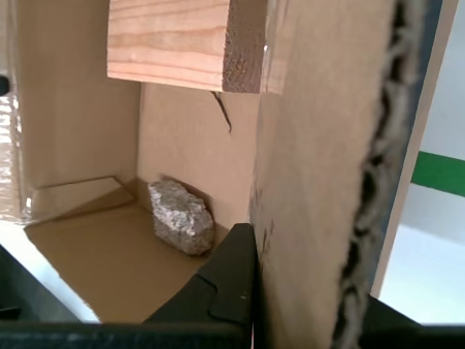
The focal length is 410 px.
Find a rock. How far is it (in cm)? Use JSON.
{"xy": [183, 218], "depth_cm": 28.4}
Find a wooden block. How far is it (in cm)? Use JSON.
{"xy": [187, 32], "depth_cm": 22.6}
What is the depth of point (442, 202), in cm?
18.5
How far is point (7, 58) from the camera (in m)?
0.263
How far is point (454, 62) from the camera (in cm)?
17.2
